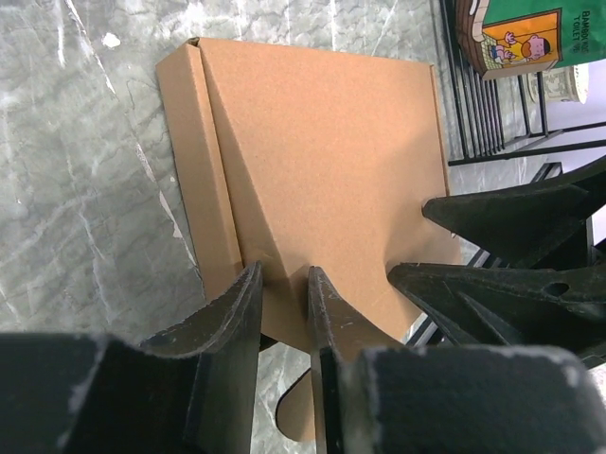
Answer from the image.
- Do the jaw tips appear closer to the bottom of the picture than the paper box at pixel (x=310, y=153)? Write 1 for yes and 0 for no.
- 1.
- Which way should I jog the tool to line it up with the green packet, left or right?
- Easy: right.
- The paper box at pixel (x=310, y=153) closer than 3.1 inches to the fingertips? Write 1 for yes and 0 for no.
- 1
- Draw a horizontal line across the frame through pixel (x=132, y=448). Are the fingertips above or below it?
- The fingertips appear above pixel (x=132, y=448) in the frame.
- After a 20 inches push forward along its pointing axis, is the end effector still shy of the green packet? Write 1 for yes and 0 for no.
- 0
